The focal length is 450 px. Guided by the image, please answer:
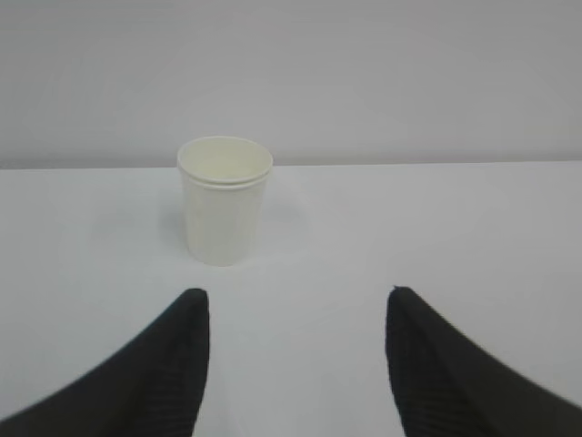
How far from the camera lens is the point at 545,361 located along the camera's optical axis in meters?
0.314

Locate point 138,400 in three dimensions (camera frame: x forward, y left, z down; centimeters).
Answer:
(7.1, 2.4, 3.1)

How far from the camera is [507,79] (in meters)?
0.545

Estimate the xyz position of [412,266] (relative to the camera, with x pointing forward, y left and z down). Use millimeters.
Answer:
(389, -105, 54)

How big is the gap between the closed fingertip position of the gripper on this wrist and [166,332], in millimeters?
39

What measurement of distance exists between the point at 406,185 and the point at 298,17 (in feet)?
0.709

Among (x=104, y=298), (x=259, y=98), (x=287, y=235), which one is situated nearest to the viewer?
(x=104, y=298)

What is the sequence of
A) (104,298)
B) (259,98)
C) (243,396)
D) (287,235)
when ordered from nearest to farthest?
(243,396)
(104,298)
(287,235)
(259,98)

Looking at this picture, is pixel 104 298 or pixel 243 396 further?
pixel 104 298

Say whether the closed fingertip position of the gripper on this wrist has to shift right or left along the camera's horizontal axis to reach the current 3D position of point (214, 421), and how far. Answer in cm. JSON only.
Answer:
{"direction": "left", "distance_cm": 4.5}

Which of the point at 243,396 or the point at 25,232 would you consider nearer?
the point at 243,396

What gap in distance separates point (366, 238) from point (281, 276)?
0.330 ft

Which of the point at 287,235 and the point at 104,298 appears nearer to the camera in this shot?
the point at 104,298

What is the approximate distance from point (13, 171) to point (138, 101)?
0.454 feet

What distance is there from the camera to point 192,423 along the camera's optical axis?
104 millimetres

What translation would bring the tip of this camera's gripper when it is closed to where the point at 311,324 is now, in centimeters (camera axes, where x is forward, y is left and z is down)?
(19.8, -1.2, 5.4)

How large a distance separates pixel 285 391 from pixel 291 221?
18.3 centimetres

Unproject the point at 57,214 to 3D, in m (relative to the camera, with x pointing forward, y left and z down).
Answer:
(0.393, 0.203, 0.009)

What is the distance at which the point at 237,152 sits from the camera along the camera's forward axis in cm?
36.3

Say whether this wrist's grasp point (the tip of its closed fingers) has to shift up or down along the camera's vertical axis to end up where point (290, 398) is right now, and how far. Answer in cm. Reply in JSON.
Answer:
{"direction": "down", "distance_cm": 8.3}

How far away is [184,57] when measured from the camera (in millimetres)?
450

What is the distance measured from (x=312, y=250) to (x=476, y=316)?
13.9 centimetres

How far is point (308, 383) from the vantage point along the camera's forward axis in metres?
0.277

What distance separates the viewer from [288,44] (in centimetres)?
46.3

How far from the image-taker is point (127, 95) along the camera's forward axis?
46.3 cm

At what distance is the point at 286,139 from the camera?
1.754 ft

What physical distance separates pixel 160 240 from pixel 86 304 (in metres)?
0.084
